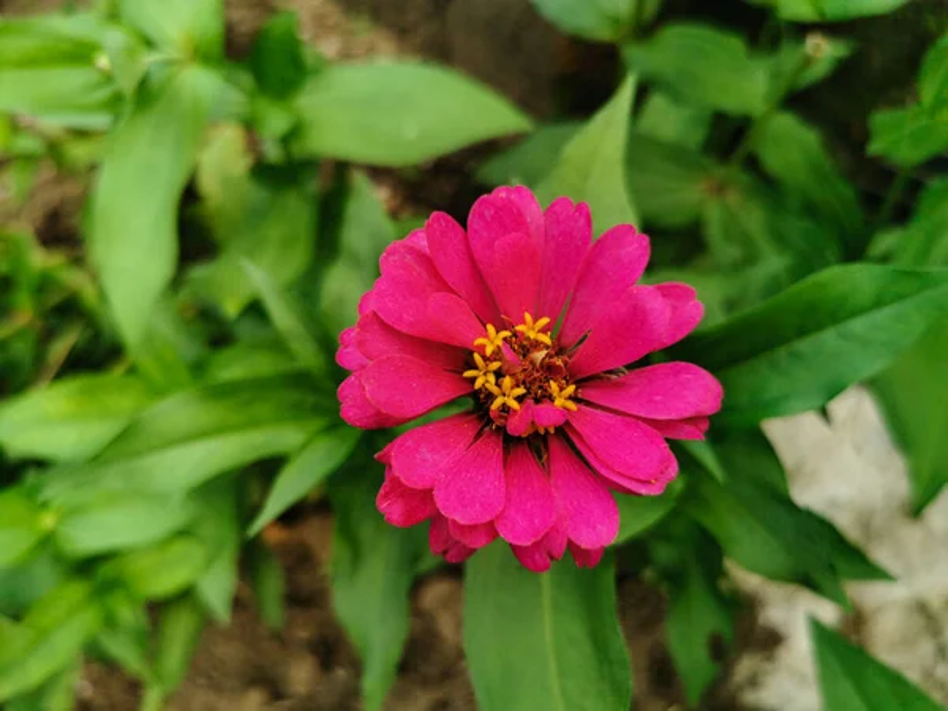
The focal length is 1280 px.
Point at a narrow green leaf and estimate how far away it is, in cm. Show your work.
Location: (147, 193)
Opposite edges: (125, 342), (150, 3)
Size in pixels = √((150 − 125)² + (342 − 3)²) = 340 px
True size ≈ 7.4 cm
Depth = focal length × true size ÷ size in pixels = 1280 × 7.4 ÷ 340 = 27.9 cm
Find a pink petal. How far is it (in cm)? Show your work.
Location: (659, 392)
Opposite edges: (583, 392), (722, 392)
Size in pixels = 722 − 583 = 139 px
True size ≈ 2.2 cm
Depth = focal length × true size ÷ size in pixels = 1280 × 2.2 ÷ 139 = 20.3 cm
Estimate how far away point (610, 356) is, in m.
0.21
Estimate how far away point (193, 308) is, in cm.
35.2
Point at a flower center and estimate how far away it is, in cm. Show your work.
Location: (520, 372)
Opposite edges: (487, 324), (552, 430)
Size in pixels = √((552 − 487)² + (430 − 324)²) = 124 px
True size ≈ 2.1 cm
Depth = focal length × true size ÷ size in pixels = 1280 × 2.1 ÷ 124 = 21.7 cm
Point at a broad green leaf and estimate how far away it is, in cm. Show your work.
Location: (199, 438)
Opposite edges: (45, 489), (326, 397)
Size in pixels = √((326 − 45)² + (489 − 397)²) = 296 px
True size ≈ 5.9 cm
Depth = focal length × true size ÷ size in pixels = 1280 × 5.9 ÷ 296 = 25.5 cm
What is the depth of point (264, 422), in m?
0.26
